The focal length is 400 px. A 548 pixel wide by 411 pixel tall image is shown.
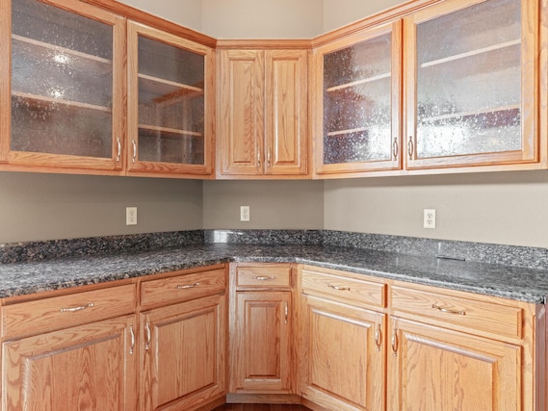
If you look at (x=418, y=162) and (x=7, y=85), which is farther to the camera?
(x=418, y=162)

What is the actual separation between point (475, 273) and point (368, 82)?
3.80 feet

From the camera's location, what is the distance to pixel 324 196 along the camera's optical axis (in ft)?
9.46

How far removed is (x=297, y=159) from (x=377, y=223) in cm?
66

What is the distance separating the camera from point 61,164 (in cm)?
185

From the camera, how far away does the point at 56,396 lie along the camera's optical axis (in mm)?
1552

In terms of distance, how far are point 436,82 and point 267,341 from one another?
5.36ft

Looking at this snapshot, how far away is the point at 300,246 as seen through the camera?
8.77ft

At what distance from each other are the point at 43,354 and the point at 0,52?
4.18ft

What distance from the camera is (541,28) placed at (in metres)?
1.65

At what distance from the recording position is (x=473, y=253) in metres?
2.12

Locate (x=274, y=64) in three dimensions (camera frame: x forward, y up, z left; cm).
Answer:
(251, 89, -1)

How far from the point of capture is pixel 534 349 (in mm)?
1448

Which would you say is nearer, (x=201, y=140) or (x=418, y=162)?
(x=418, y=162)

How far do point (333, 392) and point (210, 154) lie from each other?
60.3 inches

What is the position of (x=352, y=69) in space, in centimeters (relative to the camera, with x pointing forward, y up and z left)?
(232, 79, -46)

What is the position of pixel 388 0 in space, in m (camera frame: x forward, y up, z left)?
(2.50, 1.28, -0.71)

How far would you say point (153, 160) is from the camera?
2218 millimetres

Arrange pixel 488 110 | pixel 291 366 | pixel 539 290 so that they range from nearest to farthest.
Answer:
pixel 539 290
pixel 488 110
pixel 291 366

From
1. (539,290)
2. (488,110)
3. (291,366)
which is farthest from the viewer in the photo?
(291,366)

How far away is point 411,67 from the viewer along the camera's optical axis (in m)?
2.04

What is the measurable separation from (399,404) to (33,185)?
209cm

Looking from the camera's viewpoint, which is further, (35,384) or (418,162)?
(418,162)
